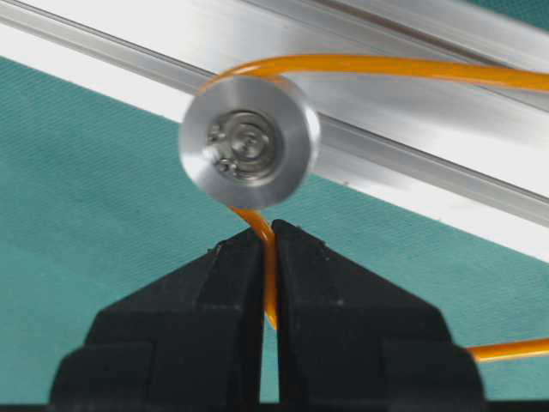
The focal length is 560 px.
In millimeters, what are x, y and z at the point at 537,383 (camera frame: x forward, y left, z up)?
(223, -107, -67)

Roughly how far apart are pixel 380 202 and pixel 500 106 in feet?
0.189

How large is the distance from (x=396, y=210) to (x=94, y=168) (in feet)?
0.385

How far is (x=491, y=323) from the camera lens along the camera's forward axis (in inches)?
8.49

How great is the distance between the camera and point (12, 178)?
227mm

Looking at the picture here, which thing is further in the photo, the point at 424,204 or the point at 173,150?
the point at 173,150

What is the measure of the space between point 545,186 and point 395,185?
1.72 inches

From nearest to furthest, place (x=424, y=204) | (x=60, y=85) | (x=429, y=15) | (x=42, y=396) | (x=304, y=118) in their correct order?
1. (x=304, y=118)
2. (x=429, y=15)
3. (x=424, y=204)
4. (x=60, y=85)
5. (x=42, y=396)

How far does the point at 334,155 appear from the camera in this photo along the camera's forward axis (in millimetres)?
177

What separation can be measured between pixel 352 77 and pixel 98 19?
0.080 m

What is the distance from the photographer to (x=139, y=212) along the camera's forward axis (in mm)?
224

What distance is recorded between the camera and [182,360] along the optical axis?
0.237ft

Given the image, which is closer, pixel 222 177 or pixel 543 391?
pixel 222 177

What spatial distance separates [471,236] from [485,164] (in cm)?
4.3

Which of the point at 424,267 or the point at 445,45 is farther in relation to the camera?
the point at 424,267

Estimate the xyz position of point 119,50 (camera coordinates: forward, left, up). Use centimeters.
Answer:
(17.6, 4.8, 5.2)

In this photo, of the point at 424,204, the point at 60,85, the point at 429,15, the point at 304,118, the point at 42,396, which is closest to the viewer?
the point at 304,118

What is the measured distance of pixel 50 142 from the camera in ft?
0.713

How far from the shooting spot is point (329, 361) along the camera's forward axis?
0.242 ft

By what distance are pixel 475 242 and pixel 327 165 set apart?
0.221 feet

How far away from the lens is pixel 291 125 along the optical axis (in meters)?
0.135

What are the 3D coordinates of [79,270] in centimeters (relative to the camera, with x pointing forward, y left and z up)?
(24.1, 8.3, -2.4)

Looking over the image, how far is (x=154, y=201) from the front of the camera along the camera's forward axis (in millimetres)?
221
